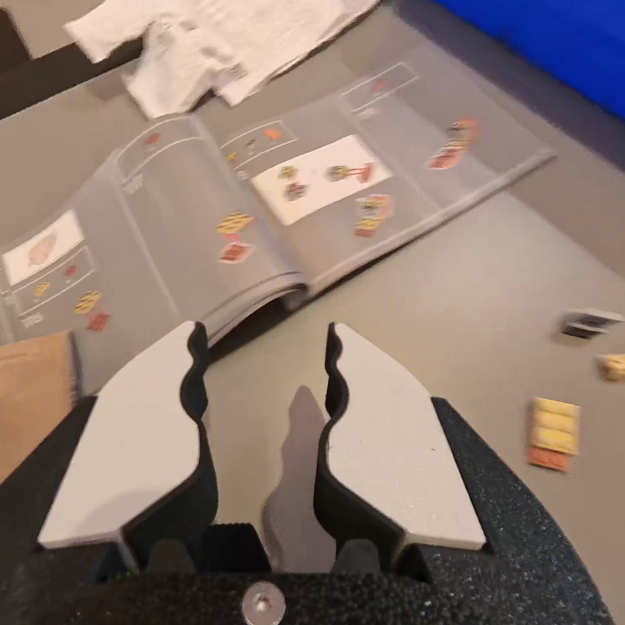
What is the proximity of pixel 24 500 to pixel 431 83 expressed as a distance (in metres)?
0.324

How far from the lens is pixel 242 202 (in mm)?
200

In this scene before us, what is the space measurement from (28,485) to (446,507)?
0.078 metres

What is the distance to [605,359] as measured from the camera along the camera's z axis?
0.203 metres

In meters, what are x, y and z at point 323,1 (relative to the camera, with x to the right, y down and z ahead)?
(0.003, -0.219, 0.295)

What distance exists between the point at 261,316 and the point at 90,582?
167mm

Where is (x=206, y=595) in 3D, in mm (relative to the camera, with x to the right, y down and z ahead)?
(-15, 39, 44)

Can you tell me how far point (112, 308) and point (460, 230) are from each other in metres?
0.209

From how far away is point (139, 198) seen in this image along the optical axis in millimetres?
200

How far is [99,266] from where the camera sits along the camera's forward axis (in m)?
0.201

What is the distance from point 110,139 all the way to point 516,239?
0.903 ft

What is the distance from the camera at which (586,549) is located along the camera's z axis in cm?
16.8

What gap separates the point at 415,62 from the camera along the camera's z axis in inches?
11.60

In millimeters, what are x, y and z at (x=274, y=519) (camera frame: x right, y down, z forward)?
(-19, 101, 163)

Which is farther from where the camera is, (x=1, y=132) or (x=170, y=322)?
(x=1, y=132)

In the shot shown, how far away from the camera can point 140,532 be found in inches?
2.15

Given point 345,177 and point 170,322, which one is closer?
point 170,322

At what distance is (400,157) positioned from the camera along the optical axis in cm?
25.6

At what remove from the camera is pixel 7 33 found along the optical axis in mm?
305

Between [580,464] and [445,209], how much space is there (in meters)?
0.154
